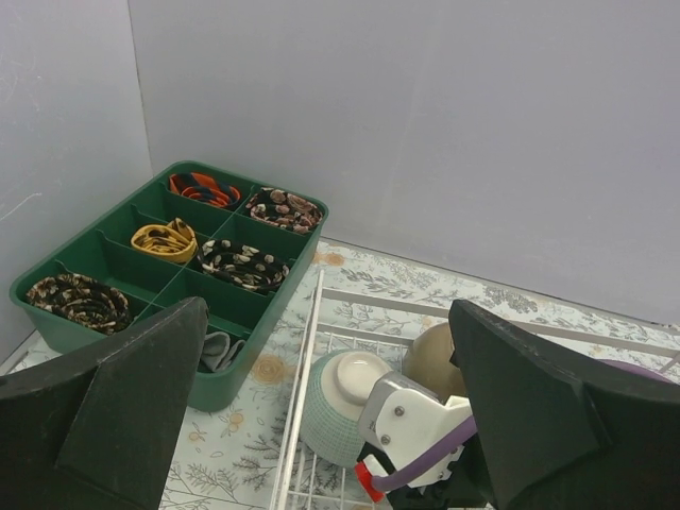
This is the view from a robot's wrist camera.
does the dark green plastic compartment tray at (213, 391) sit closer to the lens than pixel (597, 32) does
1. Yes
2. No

1.

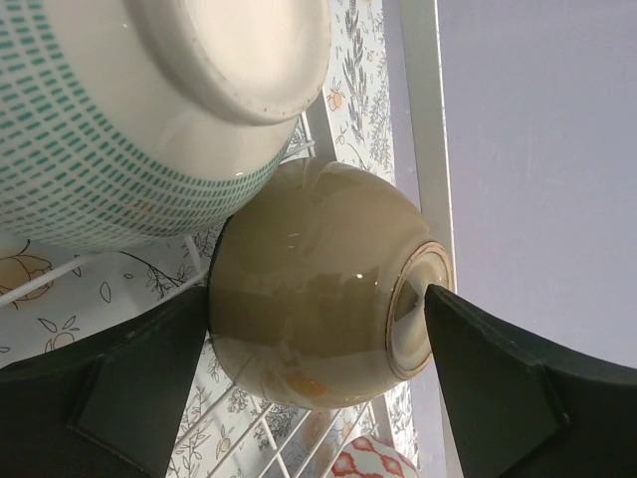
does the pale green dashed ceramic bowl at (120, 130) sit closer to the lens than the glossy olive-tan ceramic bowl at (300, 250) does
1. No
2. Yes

2.

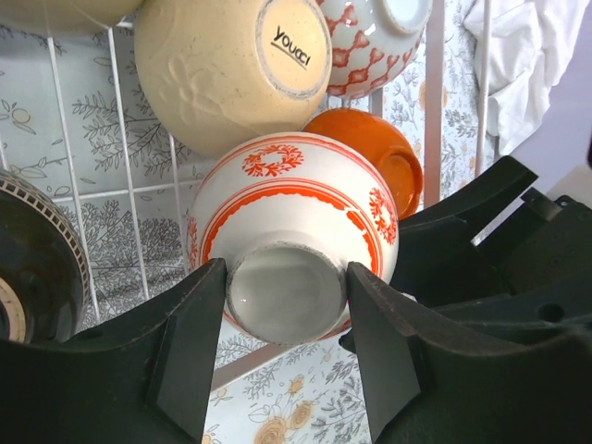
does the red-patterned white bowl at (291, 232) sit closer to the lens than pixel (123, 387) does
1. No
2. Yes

1.

